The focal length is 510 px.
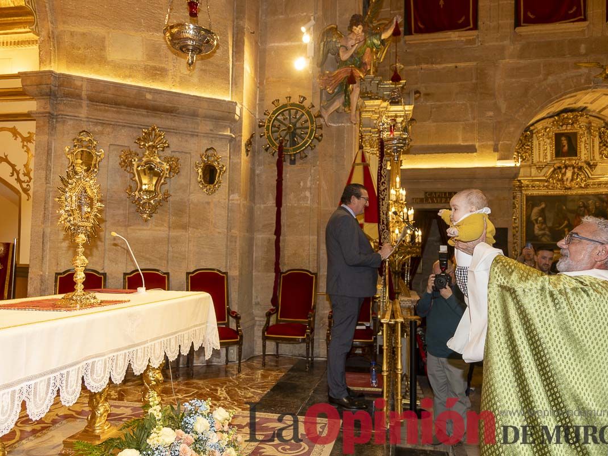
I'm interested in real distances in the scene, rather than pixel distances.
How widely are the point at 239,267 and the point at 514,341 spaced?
5.23 meters

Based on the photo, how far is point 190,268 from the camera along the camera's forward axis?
6854mm

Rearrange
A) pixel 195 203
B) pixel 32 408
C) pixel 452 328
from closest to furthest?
pixel 32 408
pixel 452 328
pixel 195 203

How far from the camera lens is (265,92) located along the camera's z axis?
7.73 m

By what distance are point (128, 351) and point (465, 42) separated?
13.7m

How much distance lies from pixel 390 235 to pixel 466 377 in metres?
1.93

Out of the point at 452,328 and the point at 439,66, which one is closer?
the point at 452,328

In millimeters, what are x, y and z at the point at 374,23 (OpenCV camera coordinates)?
(1018, -2952, 7291)

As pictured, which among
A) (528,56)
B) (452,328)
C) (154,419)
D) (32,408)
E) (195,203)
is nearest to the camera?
(154,419)

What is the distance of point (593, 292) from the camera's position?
2047 mm

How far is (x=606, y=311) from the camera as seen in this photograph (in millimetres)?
2058

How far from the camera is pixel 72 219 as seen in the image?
3610 mm

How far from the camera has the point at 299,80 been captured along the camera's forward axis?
7586mm

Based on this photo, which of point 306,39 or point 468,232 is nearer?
point 468,232

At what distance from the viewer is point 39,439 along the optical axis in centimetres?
386

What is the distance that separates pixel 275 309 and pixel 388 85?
3.54 meters

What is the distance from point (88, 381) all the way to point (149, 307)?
2.41 feet

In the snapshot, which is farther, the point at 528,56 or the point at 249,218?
the point at 528,56

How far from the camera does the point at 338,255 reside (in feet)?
16.1

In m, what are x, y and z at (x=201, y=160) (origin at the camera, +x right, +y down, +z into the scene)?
(-1.39, -0.92, 6.88)

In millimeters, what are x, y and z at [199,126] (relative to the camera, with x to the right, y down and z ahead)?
(-1418, -1368, 6850)

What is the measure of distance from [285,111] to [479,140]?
8.46 metres

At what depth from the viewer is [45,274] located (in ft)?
20.4
